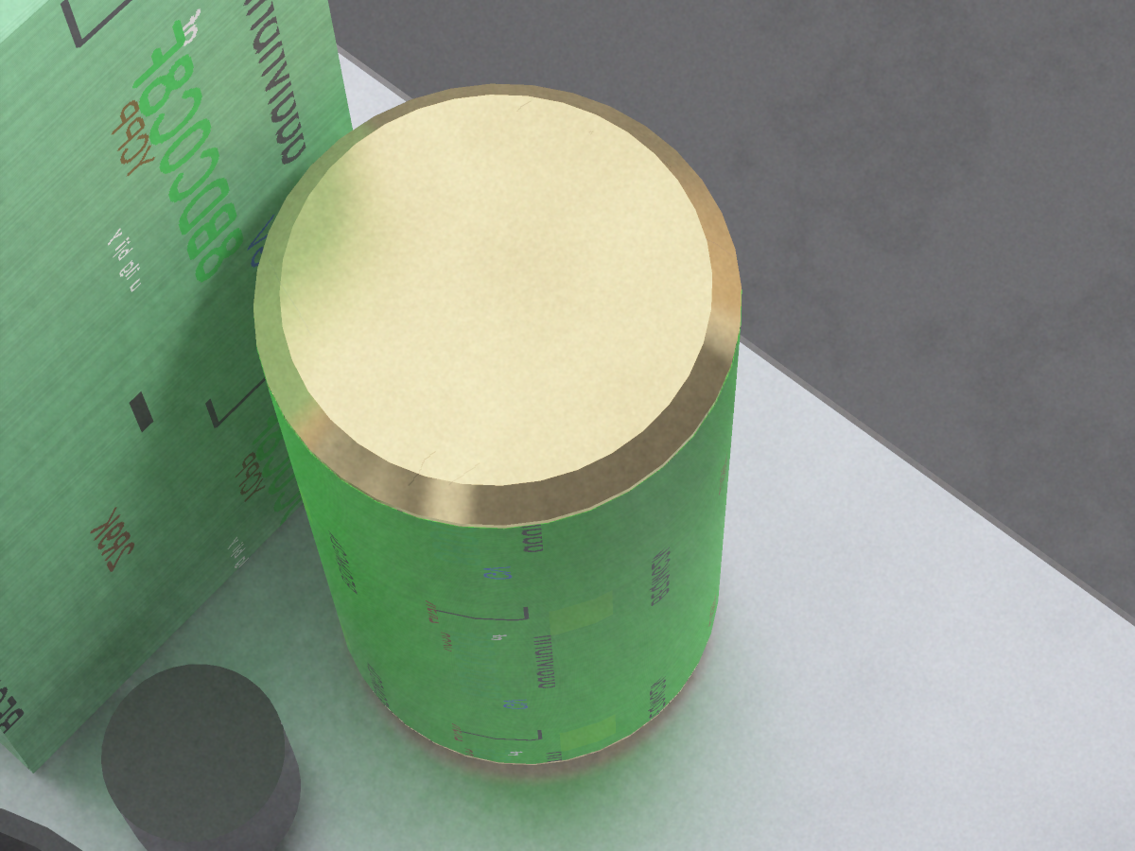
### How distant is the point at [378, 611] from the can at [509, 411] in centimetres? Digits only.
6.2

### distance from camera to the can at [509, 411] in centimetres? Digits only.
36.3

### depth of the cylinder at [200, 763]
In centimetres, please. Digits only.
44.8

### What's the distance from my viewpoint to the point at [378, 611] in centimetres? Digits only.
41.3

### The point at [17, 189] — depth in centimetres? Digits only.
33.9

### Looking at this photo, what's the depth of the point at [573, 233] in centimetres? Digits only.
37.3

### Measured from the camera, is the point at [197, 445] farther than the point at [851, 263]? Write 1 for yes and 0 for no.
0

